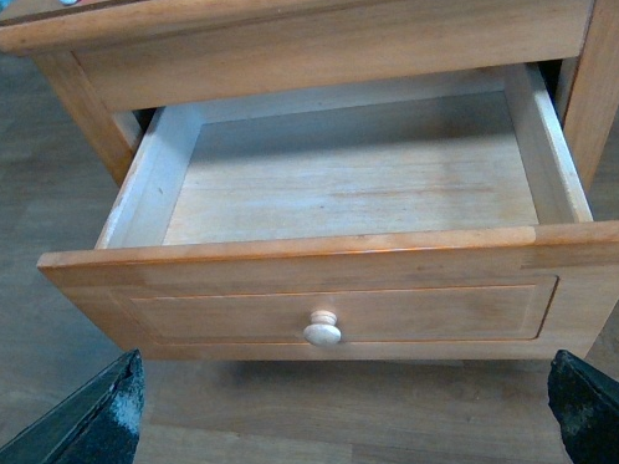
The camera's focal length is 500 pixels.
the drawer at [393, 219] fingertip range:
341 millimeters
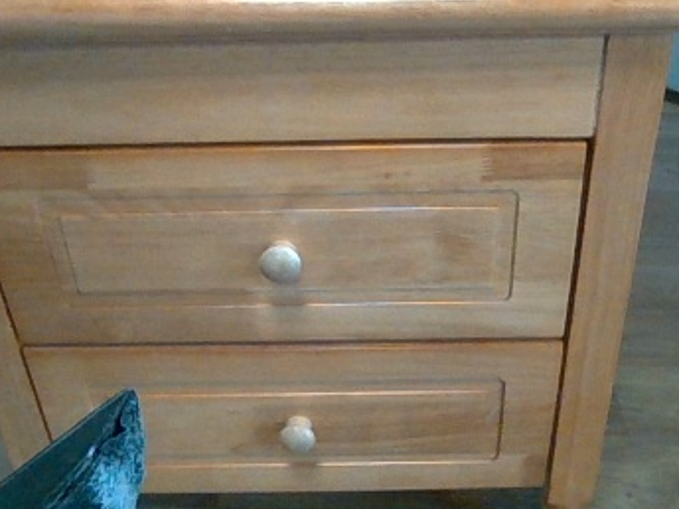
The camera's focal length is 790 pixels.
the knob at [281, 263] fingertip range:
385 millimeters
